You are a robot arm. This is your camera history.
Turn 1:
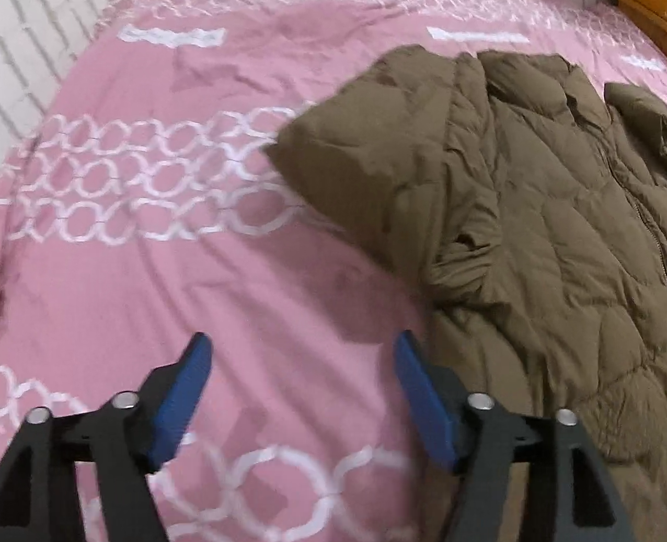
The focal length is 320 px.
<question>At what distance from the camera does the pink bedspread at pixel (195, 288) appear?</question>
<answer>~24.5 cm</answer>
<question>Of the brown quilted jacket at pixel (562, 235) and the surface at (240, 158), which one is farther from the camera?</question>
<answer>The surface at (240, 158)</answer>
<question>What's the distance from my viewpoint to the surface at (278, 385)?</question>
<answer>~20.0 cm</answer>
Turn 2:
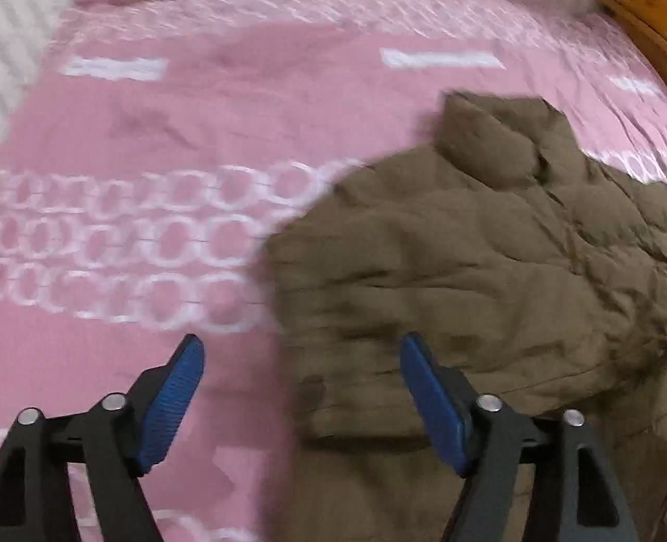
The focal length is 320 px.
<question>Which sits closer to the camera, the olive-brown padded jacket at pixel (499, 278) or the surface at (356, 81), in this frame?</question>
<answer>The olive-brown padded jacket at pixel (499, 278)</answer>
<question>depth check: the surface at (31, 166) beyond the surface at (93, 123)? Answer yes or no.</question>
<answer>No</answer>
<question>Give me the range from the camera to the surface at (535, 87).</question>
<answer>~43.7 cm</answer>
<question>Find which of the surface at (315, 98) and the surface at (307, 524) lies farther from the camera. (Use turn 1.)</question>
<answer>The surface at (315, 98)</answer>
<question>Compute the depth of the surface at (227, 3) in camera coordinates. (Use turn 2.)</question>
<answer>~47.7 cm</answer>
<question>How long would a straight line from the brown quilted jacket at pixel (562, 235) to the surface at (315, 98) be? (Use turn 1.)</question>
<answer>~31.2 cm</answer>
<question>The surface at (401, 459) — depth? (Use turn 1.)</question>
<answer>~16.8 cm</answer>
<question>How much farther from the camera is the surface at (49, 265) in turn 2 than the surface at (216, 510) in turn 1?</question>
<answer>15.0 cm</answer>
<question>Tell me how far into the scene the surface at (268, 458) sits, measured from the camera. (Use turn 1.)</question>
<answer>~17.7 cm</answer>
